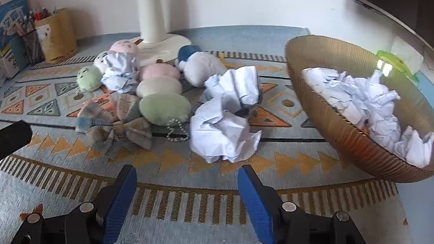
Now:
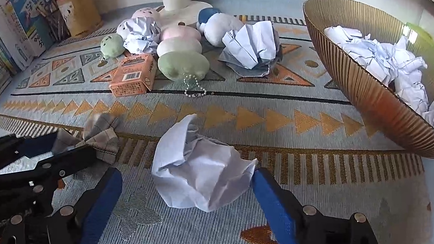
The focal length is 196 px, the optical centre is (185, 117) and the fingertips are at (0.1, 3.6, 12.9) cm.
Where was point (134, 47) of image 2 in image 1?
[113, 84]
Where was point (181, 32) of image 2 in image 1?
[161, 71]
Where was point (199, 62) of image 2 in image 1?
[182, 106]
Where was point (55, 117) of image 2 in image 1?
[31, 151]
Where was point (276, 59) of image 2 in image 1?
[257, 103]
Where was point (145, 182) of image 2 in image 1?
[134, 229]
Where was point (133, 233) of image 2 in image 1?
out of view
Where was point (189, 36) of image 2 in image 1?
[170, 75]
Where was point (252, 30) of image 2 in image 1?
[236, 75]
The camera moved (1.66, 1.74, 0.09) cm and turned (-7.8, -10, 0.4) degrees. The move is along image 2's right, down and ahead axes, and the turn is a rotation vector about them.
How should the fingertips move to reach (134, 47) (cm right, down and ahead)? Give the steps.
In image 1: (113, 84)
Lens distortion: small
With the camera's turn undone = (113, 84) rotated by (7.8, 10, -0.4) degrees = (148, 58)
Parallax in x = 148 - 134 = 14 px
Pixels from centre = 148 - 185 = -37 px
Depth = (focal length * move right - pixels from centre * move ahead) / parallax = (196 * 1.66 - (-37) * 0.09) / 14 = (325.36 - (-3.33)) / 14 = 328.69 / 14 = 23.5 cm
Right of the camera ~ -6.6 cm
Down from the camera ~ -9.0 cm
From the fingertips = (right, down, depth) - fingertips = (-6.6, -9.0, 23.5) - (0.1, 3.6, 12.9) = (-6.7, -12.6, 10.6) cm
Between the fingers? no
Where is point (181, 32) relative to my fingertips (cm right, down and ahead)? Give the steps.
In image 1: (161, 71)
Lens distortion: small
With the camera's turn undone = (161, 71) rotated by (7.8, 10, -0.4) degrees = (195, 42)
Parallax in x = 195 - 181 = 14 px
Pixels from centre = 195 - 185 = 10 px
Depth = (focal length * move right - pixels from centre * move ahead) / parallax = (196 * 1.66 - 10 * 0.09) / 14 = (325.36 - 0.9) / 14 = 324.46 / 14 = 23.2 cm
Right of the camera ~ -0.6 cm
Down from the camera ~ -10.8 cm
From the fingertips = (right, down, depth) - fingertips = (-0.6, -10.8, 23.2) - (0.1, 3.6, 12.9) = (-0.7, -14.4, 10.3) cm
Between the fingers? no
